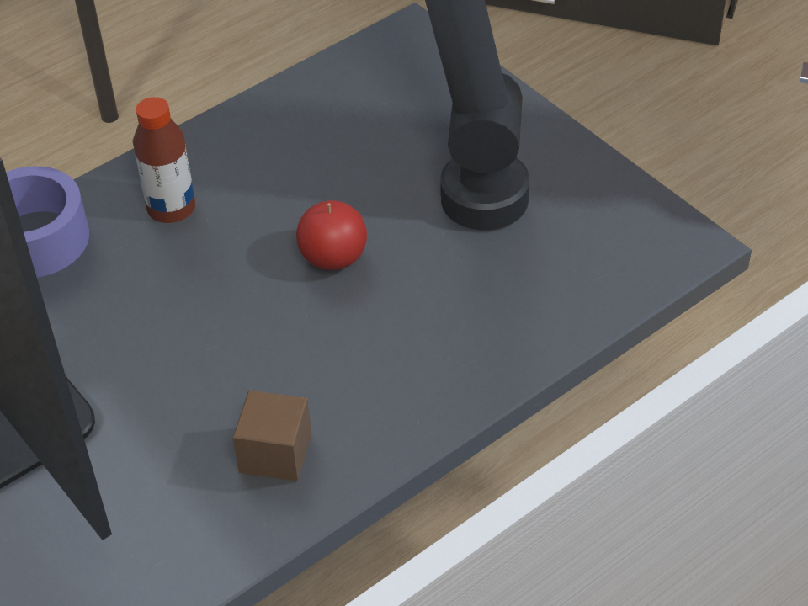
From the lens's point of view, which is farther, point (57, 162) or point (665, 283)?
point (57, 162)

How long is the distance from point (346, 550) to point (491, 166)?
2.334 feet

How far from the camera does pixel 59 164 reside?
2.494m

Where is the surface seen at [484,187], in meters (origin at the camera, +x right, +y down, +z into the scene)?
(0.075, -0.109, 1.491)

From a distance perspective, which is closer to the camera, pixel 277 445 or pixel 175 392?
pixel 277 445

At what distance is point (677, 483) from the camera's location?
1.105 m

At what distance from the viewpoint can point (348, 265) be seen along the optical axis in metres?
1.468

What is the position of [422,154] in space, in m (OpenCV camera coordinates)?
(0.018, -0.148, 1.587)

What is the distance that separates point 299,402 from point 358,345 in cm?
12.5

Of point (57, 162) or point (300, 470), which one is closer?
point (300, 470)

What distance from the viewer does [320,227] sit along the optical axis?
1442 mm

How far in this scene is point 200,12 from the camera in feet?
9.004

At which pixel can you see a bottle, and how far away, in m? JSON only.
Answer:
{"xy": [162, 162], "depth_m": 1.475}

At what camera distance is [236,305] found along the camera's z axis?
4.780ft

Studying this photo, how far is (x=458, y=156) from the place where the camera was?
4.760ft

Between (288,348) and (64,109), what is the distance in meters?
1.294

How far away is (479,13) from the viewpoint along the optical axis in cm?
135.5

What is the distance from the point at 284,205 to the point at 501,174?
217 millimetres
